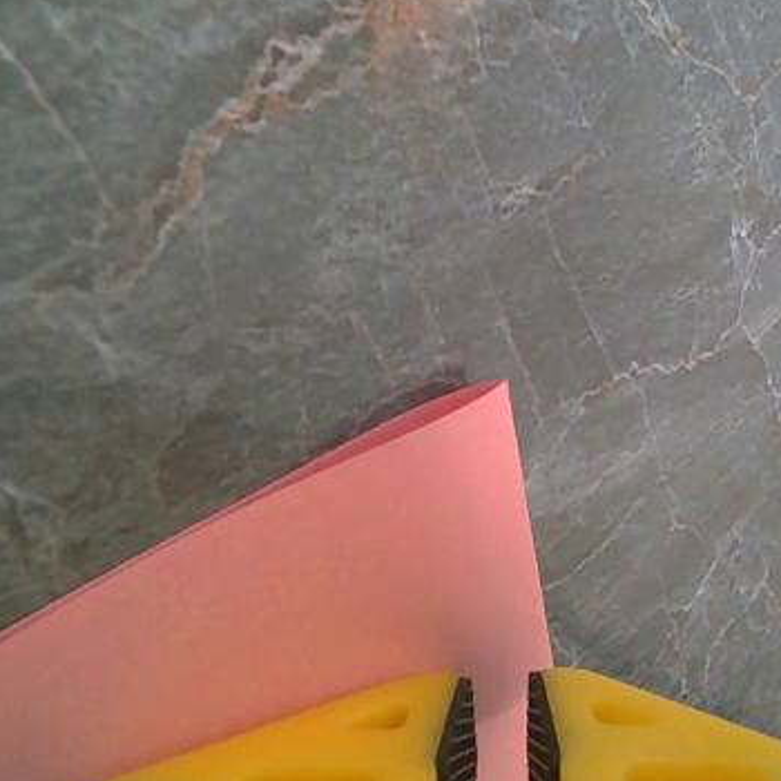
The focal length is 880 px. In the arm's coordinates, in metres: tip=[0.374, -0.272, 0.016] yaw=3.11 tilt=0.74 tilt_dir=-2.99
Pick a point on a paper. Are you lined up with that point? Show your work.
Paper: pixel (378, 567)
Going straight down, the gripper lands at: (492, 703)
Gap right in the picture: about -0.013 m
Gap up in the picture: about 0.022 m
Picture right, in the arm's axes = (cos(yaw), sin(yaw)) = (cos(3.11), sin(3.11)) = (-1.000, 0.032)
Picture up, in the arm's axes = (-sin(yaw), cos(yaw)) = (-0.032, -1.000)
Move = gap right * picture right + gap up * picture up = -0.013 * (-1.000, 0.032) + 0.022 * (-0.032, -1.000) = (0.012, -0.022) m
Goal = tip + move = (0.374, -0.272) + (0.012, -0.022) = (0.386, -0.294) m
Distance to move = sqrt(0.012^2 + (-0.022)^2) = 0.025 m
Lined up (within 0.02 m)? 0.025 >= 0.02, so no
